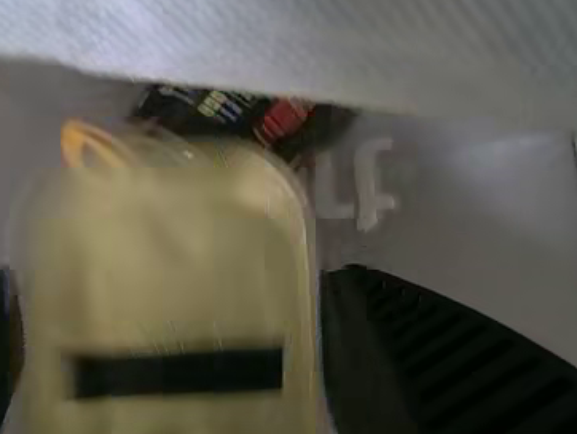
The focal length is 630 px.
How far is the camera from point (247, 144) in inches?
8.68

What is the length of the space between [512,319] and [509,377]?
0.172m

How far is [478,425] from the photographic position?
0.246 ft

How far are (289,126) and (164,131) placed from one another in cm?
4.4

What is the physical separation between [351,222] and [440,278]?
0.136 ft

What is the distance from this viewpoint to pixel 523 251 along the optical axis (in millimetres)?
256

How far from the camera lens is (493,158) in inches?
10.69

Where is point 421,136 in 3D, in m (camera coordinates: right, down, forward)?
(0.056, -0.034, 0.277)

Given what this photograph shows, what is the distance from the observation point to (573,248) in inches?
10.05

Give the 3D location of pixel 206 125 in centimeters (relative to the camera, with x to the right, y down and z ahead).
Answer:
(-2.9, -3.2, 21.7)

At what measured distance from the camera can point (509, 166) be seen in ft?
0.885

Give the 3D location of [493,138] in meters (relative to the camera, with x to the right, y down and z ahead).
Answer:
(0.085, -0.033, 0.275)

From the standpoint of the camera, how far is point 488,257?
256 millimetres

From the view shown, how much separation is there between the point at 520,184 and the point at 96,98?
7.53 inches

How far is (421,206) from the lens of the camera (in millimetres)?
265

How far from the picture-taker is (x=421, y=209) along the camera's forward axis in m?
0.265

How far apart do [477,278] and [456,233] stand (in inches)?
0.78
